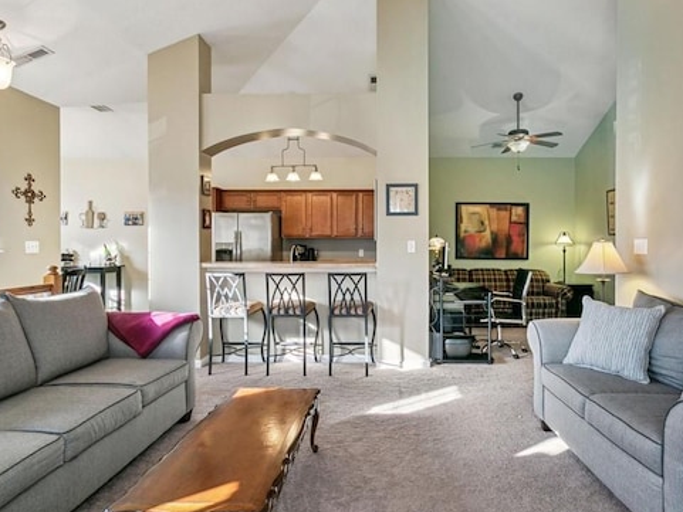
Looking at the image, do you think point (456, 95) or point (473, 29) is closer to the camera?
point (473, 29)

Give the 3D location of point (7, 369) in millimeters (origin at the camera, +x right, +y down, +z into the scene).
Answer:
(-1676, 570, 2496)

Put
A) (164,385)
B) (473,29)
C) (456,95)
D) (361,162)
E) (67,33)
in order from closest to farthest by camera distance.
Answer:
1. (164,385)
2. (67,33)
3. (473,29)
4. (456,95)
5. (361,162)

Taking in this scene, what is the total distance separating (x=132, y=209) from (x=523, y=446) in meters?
7.62

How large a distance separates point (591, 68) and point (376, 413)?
216 inches

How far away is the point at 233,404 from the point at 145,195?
266 inches

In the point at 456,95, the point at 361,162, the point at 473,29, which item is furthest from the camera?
the point at 361,162

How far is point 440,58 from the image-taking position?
6.16 metres

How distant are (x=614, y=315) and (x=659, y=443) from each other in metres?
1.11

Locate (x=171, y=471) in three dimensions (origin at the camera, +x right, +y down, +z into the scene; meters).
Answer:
(-0.63, 0.81, 1.82)

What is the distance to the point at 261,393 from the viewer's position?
2.78 meters

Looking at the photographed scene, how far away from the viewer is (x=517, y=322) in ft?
17.9

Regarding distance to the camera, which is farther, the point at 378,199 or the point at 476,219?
the point at 476,219

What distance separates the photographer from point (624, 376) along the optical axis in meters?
2.57

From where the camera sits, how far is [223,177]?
845 centimetres

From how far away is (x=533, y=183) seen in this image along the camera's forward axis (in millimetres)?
8352

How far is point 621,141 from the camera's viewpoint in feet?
12.7

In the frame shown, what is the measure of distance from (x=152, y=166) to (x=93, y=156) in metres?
4.05

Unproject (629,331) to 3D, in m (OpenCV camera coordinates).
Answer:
(1.69, 0.44, 2.61)

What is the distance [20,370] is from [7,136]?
3.81 m

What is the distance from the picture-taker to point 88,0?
13.5 ft

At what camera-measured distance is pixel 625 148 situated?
150 inches
